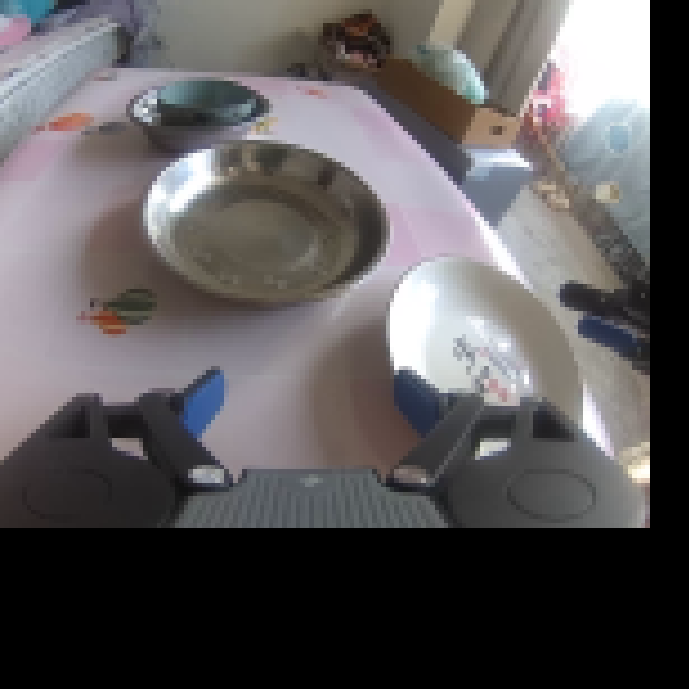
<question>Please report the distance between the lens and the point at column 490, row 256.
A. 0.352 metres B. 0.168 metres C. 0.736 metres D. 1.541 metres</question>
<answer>A</answer>
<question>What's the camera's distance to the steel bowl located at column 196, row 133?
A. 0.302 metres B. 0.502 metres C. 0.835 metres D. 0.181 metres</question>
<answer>A</answer>
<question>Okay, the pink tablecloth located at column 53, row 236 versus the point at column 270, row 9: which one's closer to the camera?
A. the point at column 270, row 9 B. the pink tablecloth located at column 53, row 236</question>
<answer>B</answer>
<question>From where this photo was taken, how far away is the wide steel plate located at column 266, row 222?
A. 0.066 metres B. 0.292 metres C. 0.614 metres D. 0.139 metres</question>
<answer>B</answer>
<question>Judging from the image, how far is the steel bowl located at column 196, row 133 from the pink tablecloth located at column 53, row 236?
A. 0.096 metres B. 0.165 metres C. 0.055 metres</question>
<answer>B</answer>
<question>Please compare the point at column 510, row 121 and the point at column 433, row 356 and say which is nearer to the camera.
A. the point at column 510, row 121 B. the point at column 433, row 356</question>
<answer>B</answer>
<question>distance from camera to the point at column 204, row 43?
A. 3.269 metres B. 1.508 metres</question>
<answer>B</answer>
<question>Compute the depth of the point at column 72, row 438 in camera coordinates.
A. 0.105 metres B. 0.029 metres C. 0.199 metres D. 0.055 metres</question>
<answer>D</answer>
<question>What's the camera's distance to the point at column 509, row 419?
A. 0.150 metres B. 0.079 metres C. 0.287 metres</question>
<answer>B</answer>
